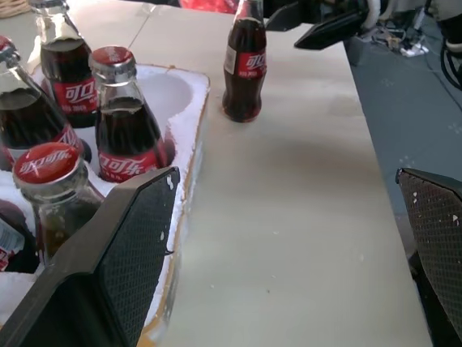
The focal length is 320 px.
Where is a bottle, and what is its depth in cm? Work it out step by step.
Position in the image: (245, 61)
Edges: (226, 50), (265, 51)
Size in the image = sqrt((265 - 226)^2 + (51 - 50)^2) = 39 px
Physical size: about 4.6 cm
Depth = focal length * physical size / size in the image = 320 * 4.6 / 39 = 37.7 cm
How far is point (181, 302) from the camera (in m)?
0.275
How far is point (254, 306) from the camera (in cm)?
28.1
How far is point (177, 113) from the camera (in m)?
0.305
